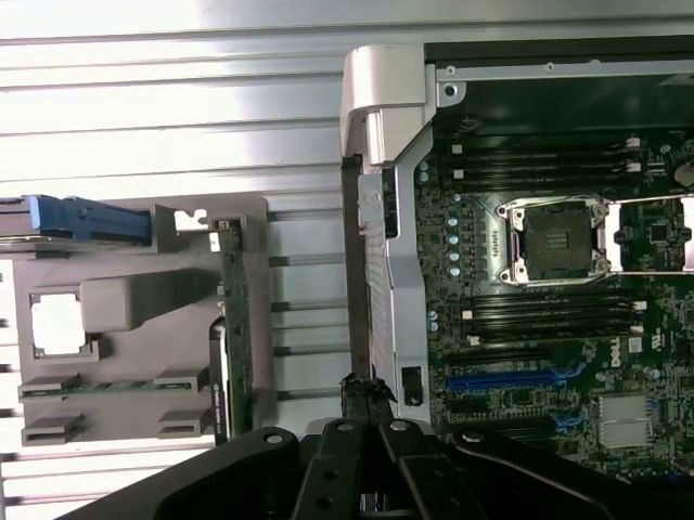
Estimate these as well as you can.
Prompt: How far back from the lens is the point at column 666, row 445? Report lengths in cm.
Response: approx. 37 cm

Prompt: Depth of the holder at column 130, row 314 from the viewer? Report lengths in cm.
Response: approx. 23 cm

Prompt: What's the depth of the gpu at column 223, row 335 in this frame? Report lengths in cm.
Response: approx. 29 cm

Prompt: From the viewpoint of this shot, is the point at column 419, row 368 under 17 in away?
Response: yes

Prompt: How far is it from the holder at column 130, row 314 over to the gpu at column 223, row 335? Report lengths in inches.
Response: approx. 3 in

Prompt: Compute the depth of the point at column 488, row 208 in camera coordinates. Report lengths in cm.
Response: approx. 36 cm

